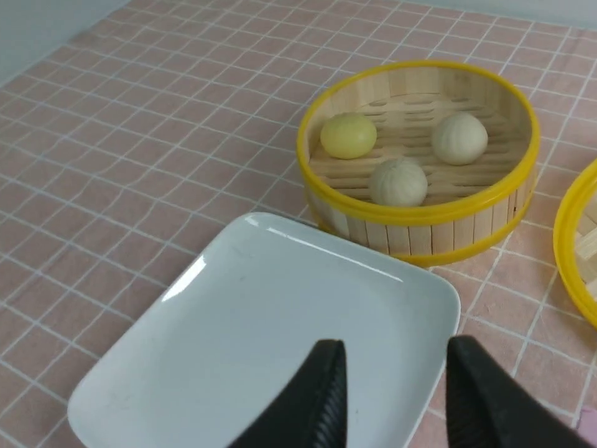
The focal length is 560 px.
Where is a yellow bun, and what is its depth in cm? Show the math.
Pixel: (349, 129)
Edges: (320, 135), (376, 135)
Size in the image = 376 − 320 = 56 px
Physical size ≈ 5.5 cm
Depth = focal length × physical size ÷ size in the image = 560 × 5.5 ÷ 56 = 55.0 cm
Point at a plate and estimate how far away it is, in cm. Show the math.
Pixel: (283, 287)
Edges: (129, 330), (456, 330)
Size in the image = 456 − 129 = 327 px
Physical size ≈ 26.4 cm
Depth = focal length × physical size ÷ size in the image = 560 × 26.4 ÷ 327 = 45.2 cm
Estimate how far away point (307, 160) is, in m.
0.533
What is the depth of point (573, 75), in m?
0.667
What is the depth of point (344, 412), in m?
0.108
